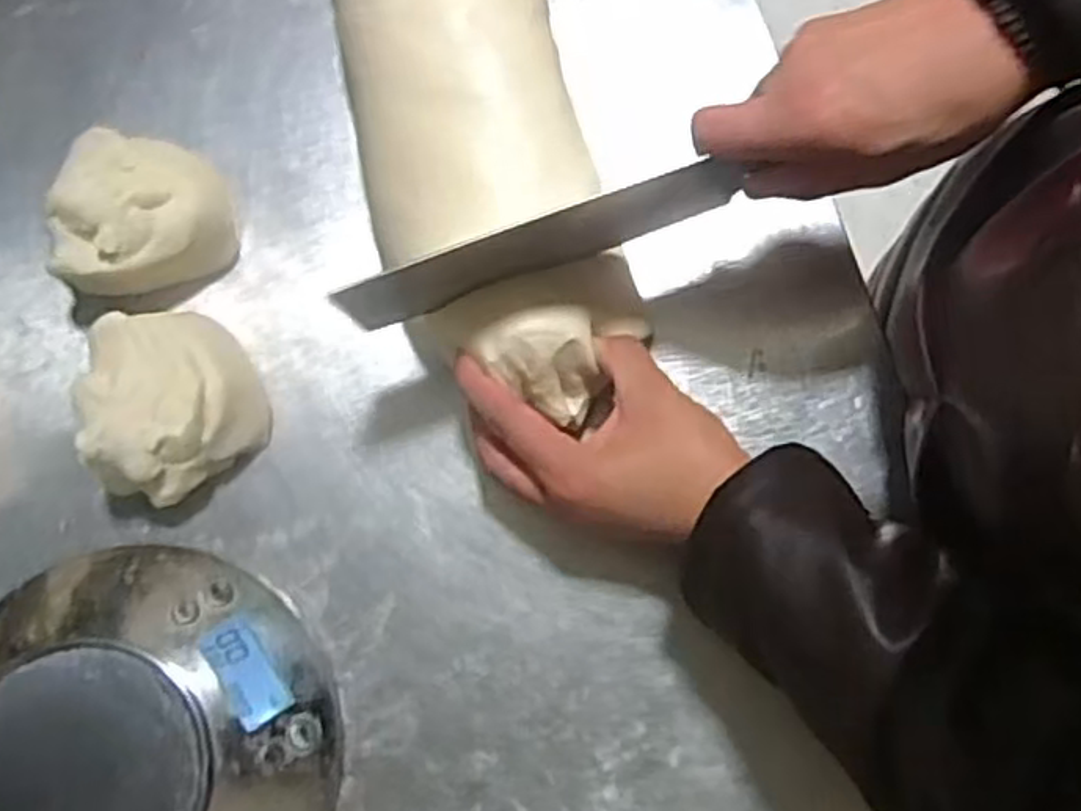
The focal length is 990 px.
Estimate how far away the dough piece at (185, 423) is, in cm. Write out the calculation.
Edge pixels: (74, 408), (271, 408)
Actual span ≈ 9.7 cm
Span in pixels = 271 - 74 = 197 px
Distance = focal length · actual span / span in pixels = 990 · 9.7 / 197 = 48.7 cm
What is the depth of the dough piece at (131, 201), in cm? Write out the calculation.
Edge pixels: (45, 212), (236, 212)
Actual span ≈ 9.7 cm
Span in pixels = 236 - 45 = 191 px
Distance = focal length · actual span / span in pixels = 990 · 9.7 / 191 = 50.3 cm
